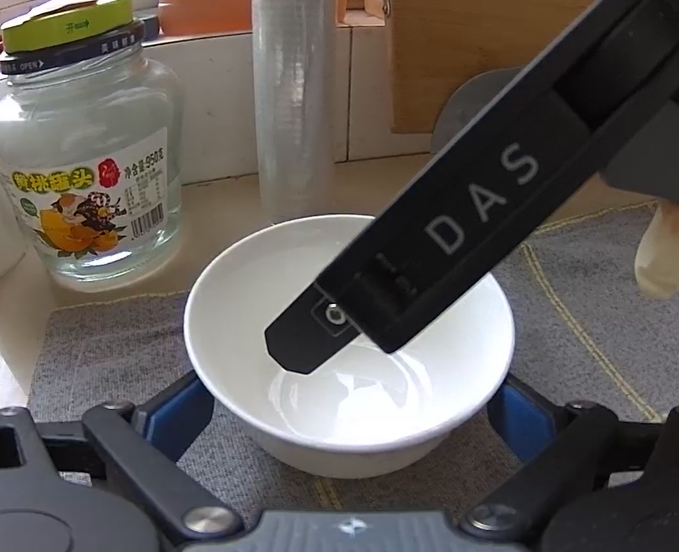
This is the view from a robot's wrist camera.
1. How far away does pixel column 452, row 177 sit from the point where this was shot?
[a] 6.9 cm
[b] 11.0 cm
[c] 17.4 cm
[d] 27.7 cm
[a]
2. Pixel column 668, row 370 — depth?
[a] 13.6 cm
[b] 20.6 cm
[b]
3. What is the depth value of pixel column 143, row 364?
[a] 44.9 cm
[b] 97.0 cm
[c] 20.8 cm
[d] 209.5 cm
[c]
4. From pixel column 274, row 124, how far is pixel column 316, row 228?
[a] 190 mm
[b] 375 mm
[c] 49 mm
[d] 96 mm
[d]
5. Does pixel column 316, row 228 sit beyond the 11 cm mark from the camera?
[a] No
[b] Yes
[b]
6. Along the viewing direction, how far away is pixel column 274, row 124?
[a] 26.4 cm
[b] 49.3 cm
[a]
